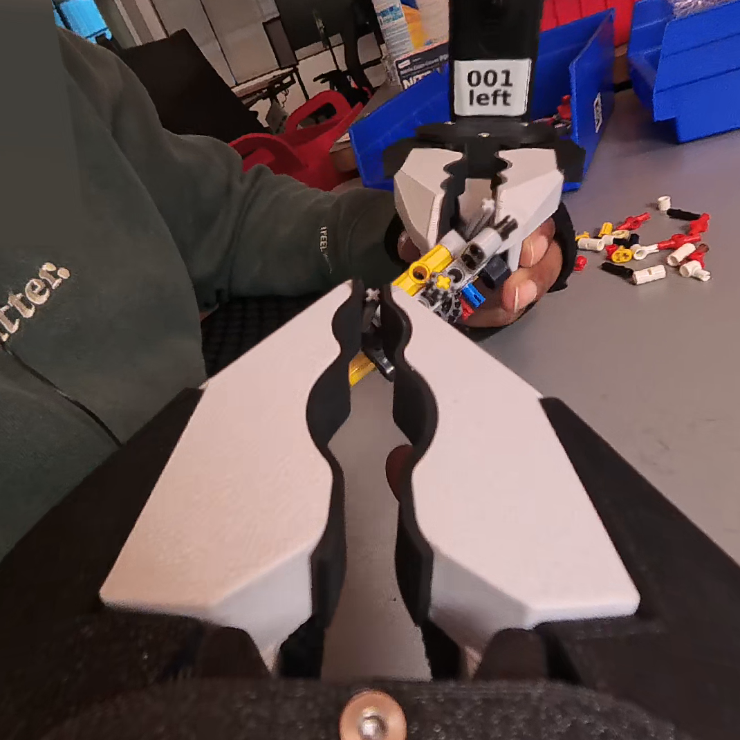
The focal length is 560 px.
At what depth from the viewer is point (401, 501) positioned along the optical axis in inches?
3.05

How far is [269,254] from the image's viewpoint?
0.424 metres

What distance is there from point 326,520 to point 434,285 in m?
0.112

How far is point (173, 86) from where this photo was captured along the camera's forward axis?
1.229m

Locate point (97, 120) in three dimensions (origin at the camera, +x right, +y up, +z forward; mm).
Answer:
(-173, 160, 347)

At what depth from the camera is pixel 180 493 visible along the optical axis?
0.078 meters

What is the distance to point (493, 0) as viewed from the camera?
25.5cm

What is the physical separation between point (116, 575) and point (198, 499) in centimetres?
1.3

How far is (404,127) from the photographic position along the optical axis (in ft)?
1.971

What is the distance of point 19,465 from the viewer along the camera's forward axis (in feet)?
0.766

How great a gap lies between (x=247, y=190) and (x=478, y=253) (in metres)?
0.319

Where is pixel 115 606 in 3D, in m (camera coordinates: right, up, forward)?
(-0.029, -0.027, 0.066)

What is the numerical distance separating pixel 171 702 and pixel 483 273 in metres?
0.154

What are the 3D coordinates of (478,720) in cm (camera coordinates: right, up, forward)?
(1.0, -3.1, 5.2)

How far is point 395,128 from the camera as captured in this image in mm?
588

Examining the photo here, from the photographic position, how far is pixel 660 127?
53.6 cm
